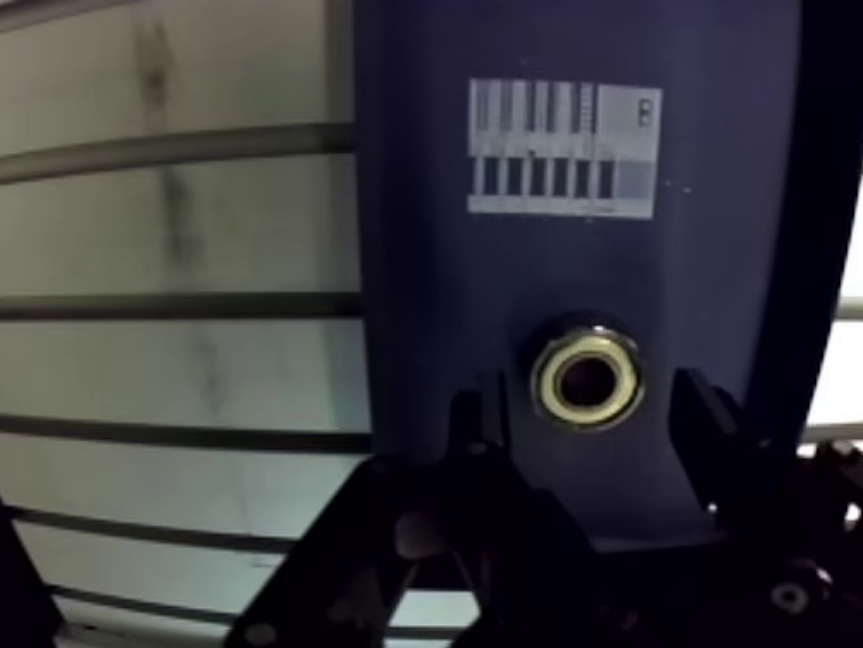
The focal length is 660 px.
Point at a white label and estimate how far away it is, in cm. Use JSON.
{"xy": [564, 145], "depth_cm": 16.6}
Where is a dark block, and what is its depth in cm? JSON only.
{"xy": [436, 224], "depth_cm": 17.6}
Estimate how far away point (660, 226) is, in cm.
17.5
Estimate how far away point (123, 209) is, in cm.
17.9
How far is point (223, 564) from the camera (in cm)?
24.2
